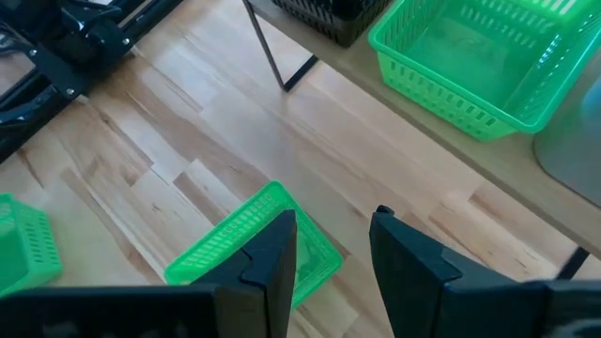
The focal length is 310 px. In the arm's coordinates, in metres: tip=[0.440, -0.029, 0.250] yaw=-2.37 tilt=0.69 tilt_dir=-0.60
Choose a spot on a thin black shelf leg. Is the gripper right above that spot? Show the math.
Thin black shelf leg: at (269, 51)
Where the gripper would land: (349, 254)
Offset right in the picture ≈ -0.084 m
Offset up in the picture ≈ 0.232 m
Picture right, in the arm's axes = (cos(yaw), sin(yaw)) = (cos(-2.37), sin(-2.37)) = (-0.717, -0.697)
Picture up, in the arm's axes = (-sin(yaw), cos(yaw)) = (0.697, -0.717)
Move = offset right * picture right + offset up * picture up = -0.084 * (-0.717, -0.697) + 0.232 * (0.697, -0.717) = (0.222, -0.108) m
New position = tip + move = (0.440, -0.029) + (0.222, -0.108) = (0.662, -0.137) m
Distance to move = sqrt(0.222^2 + (-0.108)^2) = 0.247 m
Lined up (within 0.02 m)? 0.247 >= 0.02, so no
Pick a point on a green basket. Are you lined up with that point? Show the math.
Green basket: at (235, 230)
Where the gripper would land: (349, 254)
Offset right in the picture ≈ -0.126 m
Offset up in the picture ≈ 0.025 m
Picture right, in the arm's axes = (cos(yaw), sin(yaw)) = (cos(-2.37), sin(-2.37)) = (-0.717, -0.697)
Picture up, in the arm's axes = (-sin(yaw), cos(yaw)) = (0.697, -0.717)
Move = offset right * picture right + offset up * picture up = -0.126 * (-0.717, -0.697) + 0.025 * (0.697, -0.717) = (0.108, 0.070) m
New position = tip + move = (0.440, -0.029) + (0.108, 0.070) = (0.548, 0.041) m
Distance to move = sqrt(0.108^2 + 0.070^2) = 0.129 m
Lined up (within 0.02 m)? 0.129 >= 0.02, so no
